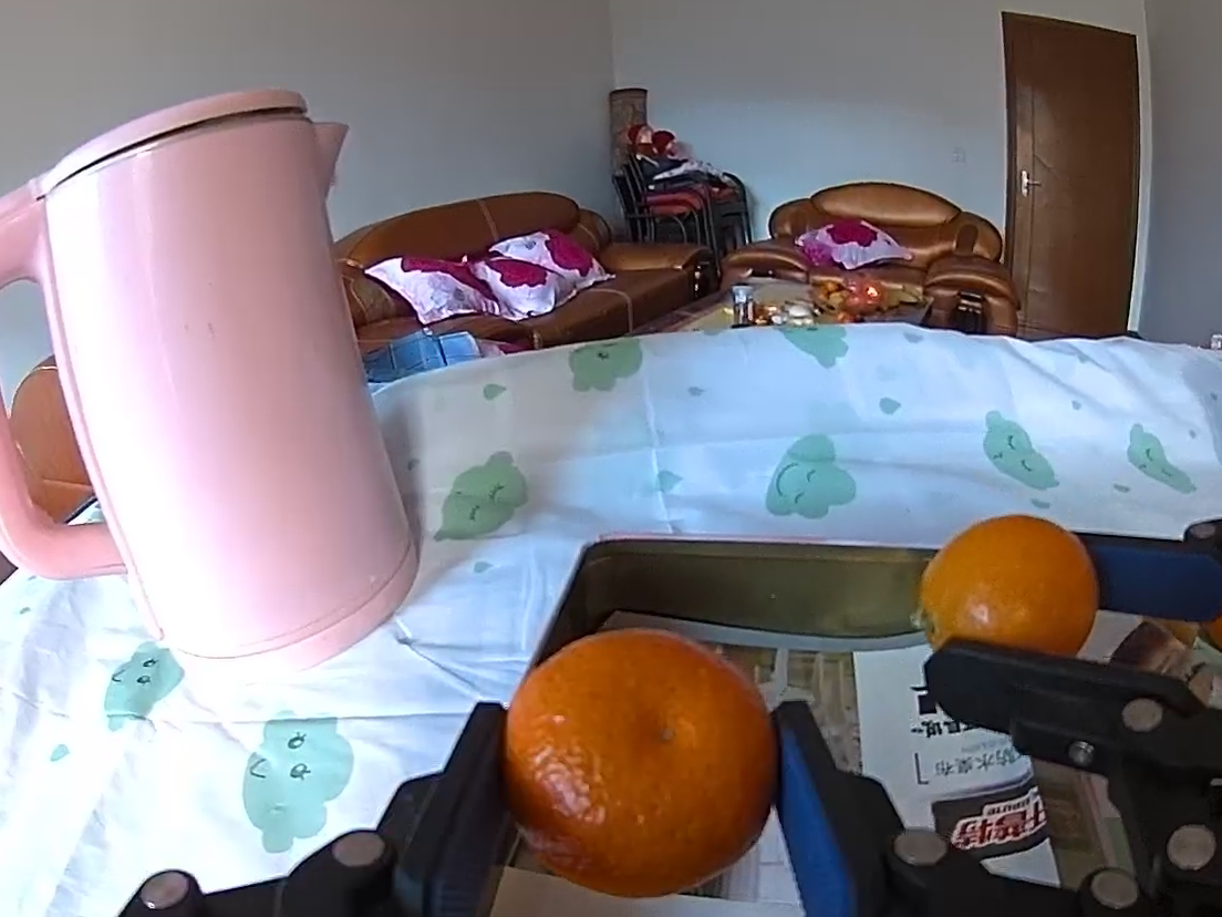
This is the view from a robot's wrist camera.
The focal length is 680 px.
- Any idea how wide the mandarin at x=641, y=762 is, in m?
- 0.043 m
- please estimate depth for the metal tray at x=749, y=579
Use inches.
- 9.4 in
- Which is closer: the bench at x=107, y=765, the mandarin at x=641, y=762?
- the mandarin
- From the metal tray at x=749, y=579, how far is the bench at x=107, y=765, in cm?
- 26.8 cm
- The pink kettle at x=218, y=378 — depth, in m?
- 0.207 m
